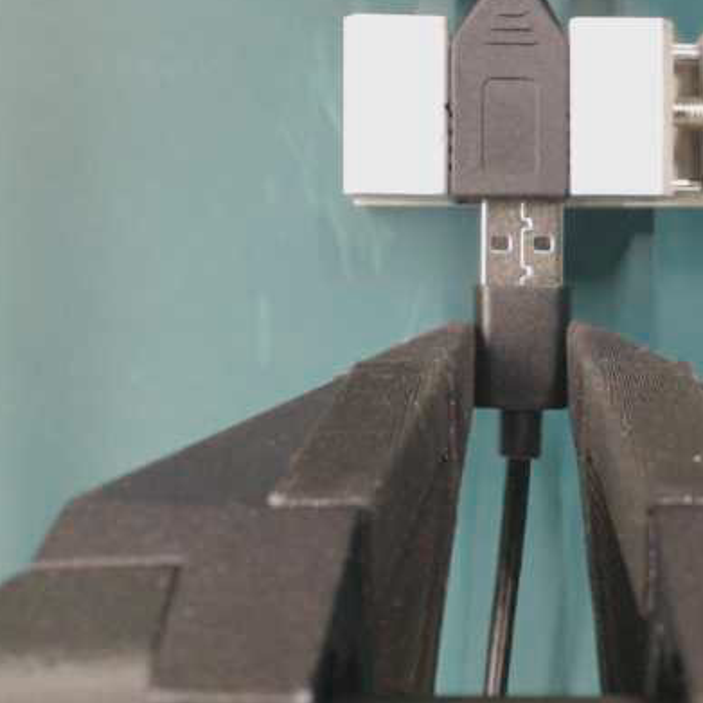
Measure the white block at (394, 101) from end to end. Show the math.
Physical span ~ 2.4 cm
Endpoints: (394, 15), (394, 195)
Span in the image = 195 - 15 = 180 px
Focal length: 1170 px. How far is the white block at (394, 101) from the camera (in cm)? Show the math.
Distance from the camera = focal length * physical span / span in the image = 1170 * 2.4 / 180 = 15.6 cm
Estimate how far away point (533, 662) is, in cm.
18.4
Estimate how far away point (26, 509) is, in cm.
18.0
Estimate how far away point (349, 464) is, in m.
0.09
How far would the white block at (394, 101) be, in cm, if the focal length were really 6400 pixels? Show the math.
Distance from the camera = focal length * physical span / span in the image = 6400 * 2.4 / 180 = 85.3 cm
